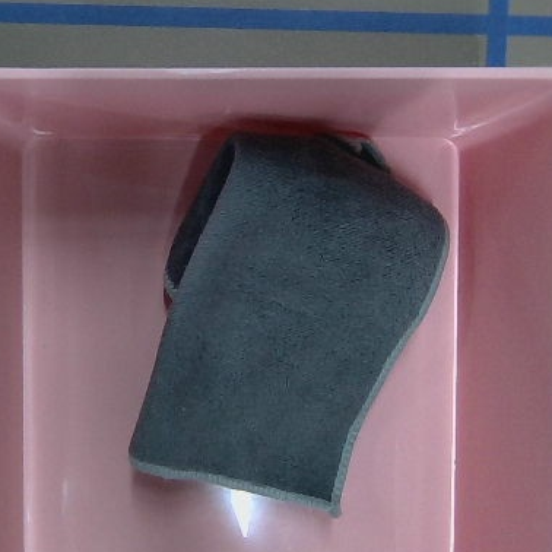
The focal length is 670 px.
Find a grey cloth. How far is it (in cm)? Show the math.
Position in the image: (305, 262)
Endpoints: (255, 493), (333, 137)
Size in the image = sqrt((333 - 255)^2 + (493 - 137)^2) = 364 px
Real size: about 17.3 cm
Distance = focal length * real size / size in the image = 670 * 17.3 / 364 = 31.8 cm
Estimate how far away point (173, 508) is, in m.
0.35
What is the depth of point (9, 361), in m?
0.33
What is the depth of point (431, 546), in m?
0.35
